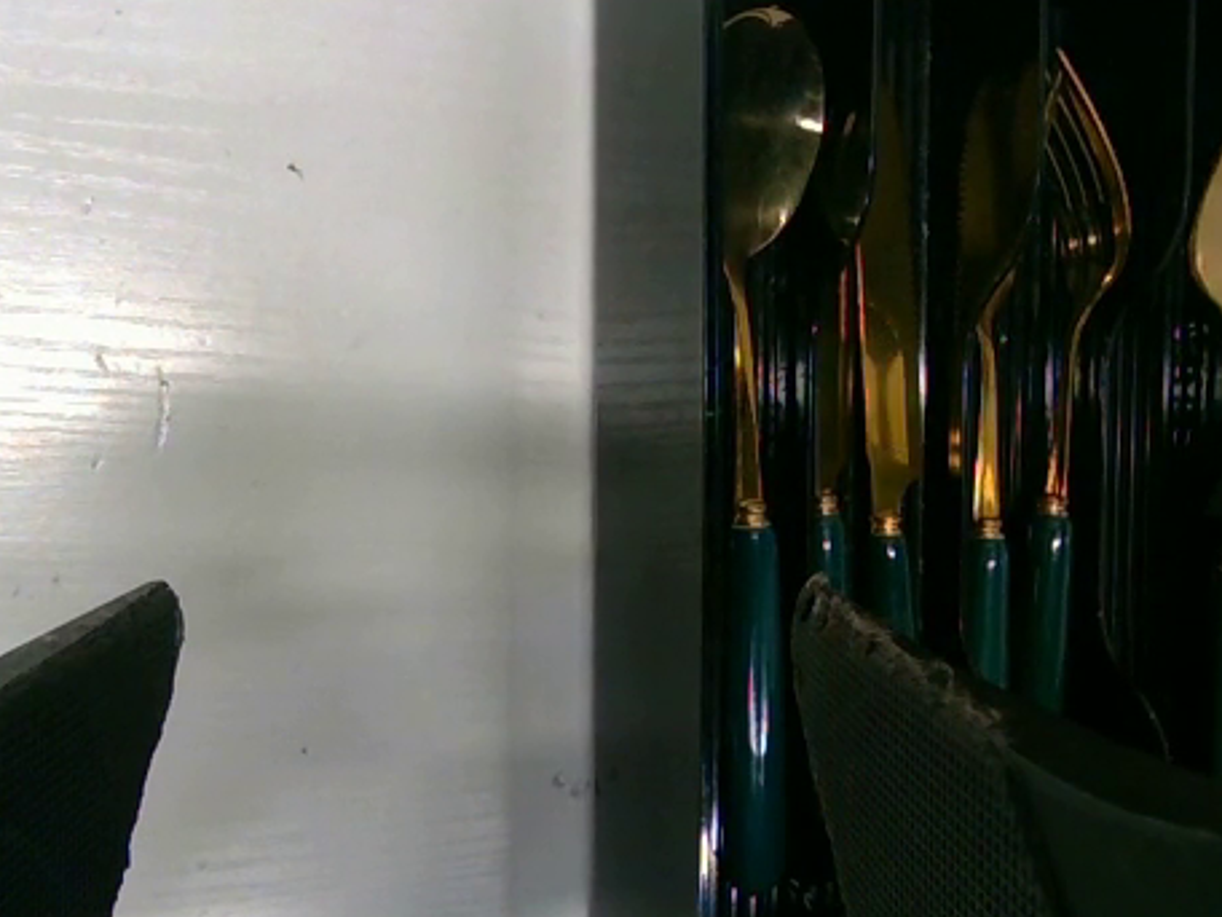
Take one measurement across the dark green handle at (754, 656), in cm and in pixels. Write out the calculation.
True size ≈ 8.0 cm
Opposite edges: (754, 526), (754, 891)
Apparent size = 891 - 526 = 365 px
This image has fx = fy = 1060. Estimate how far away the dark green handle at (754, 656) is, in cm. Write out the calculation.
Depth = focal length * true size / apparent size = 1060 * 8.0 / 365 = 23.2 cm
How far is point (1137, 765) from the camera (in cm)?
8.6
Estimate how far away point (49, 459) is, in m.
0.195
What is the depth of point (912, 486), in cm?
24.8
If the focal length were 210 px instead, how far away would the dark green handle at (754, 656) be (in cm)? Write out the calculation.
Depth = focal length * true size / apparent size = 210 * 8.0 / 365 = 4.6 cm
